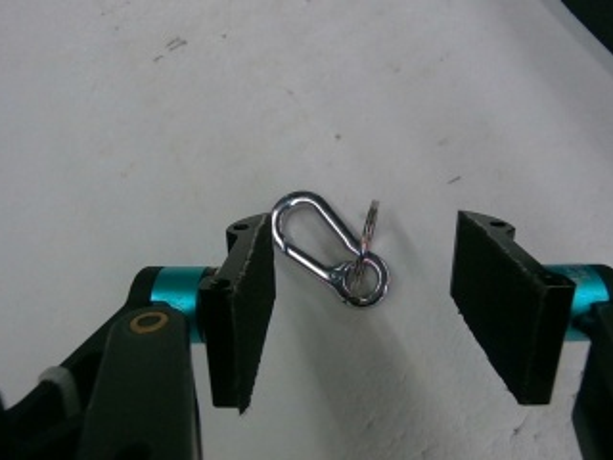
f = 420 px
Let me know the depth of point [460, 276]. 9.7 centimeters.
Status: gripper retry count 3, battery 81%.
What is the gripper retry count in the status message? 3 retries
Compute the depth of point [443, 175] in camera coordinates. 14.2 centimeters.
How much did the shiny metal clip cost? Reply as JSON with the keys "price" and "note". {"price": null, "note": "The photo doesn't show what it cost, so I can't tell."}
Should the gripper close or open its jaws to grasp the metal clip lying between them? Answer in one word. Close
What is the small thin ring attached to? The small thin ring is looped through the eye at the end of the metal clip.
